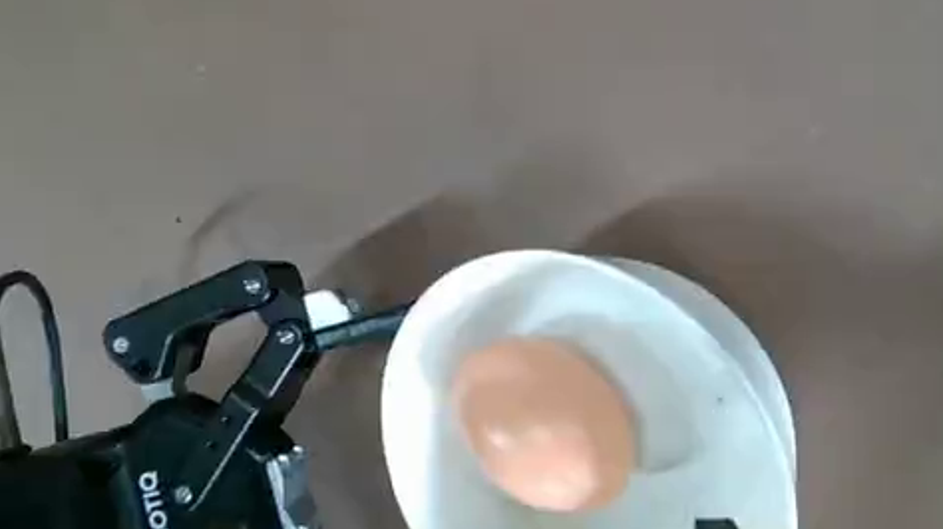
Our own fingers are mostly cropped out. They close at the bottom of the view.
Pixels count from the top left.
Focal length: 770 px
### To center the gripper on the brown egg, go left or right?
Right.

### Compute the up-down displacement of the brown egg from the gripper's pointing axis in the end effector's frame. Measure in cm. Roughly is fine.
Up by 1 centimetre.

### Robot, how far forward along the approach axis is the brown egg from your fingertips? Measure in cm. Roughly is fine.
4 centimetres.

